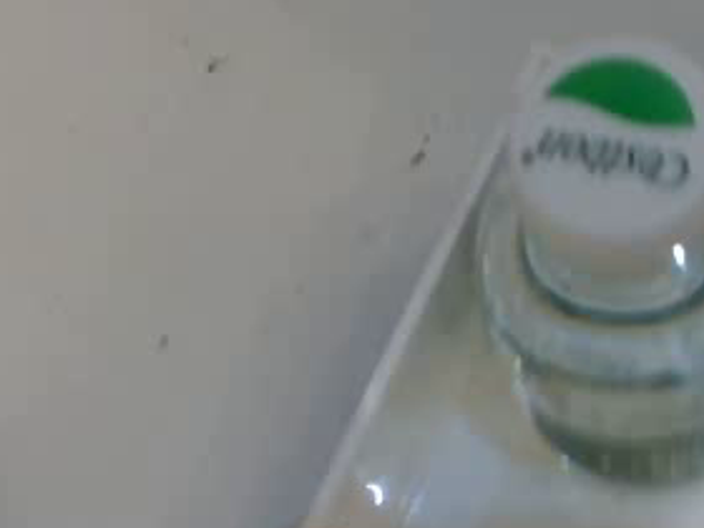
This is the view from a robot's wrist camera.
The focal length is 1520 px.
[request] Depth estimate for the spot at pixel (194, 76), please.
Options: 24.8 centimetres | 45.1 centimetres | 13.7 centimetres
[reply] 45.1 centimetres
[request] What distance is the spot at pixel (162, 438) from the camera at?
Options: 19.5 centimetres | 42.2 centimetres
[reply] 42.2 centimetres
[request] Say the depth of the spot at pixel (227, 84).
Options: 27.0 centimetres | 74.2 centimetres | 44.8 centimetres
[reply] 44.8 centimetres
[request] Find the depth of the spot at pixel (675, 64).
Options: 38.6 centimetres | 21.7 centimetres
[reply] 21.7 centimetres
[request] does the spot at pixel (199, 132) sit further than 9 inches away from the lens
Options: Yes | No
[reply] Yes
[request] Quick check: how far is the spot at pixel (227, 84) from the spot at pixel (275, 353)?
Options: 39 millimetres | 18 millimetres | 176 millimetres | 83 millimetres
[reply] 83 millimetres
